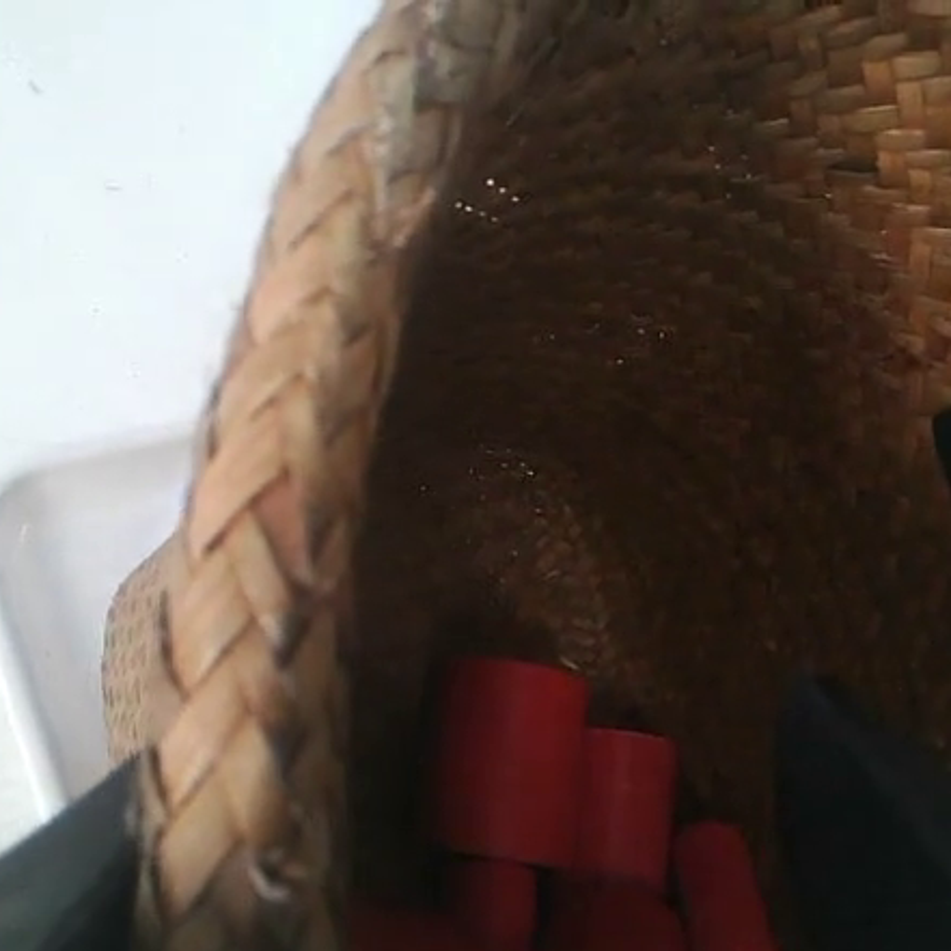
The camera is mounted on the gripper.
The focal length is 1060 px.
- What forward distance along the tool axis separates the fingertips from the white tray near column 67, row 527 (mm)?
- 211 millimetres
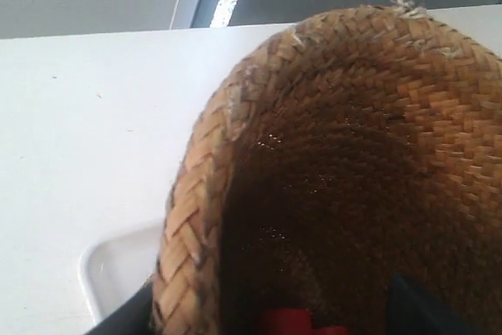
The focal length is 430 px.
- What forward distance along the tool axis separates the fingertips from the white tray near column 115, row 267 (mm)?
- 206 millimetres
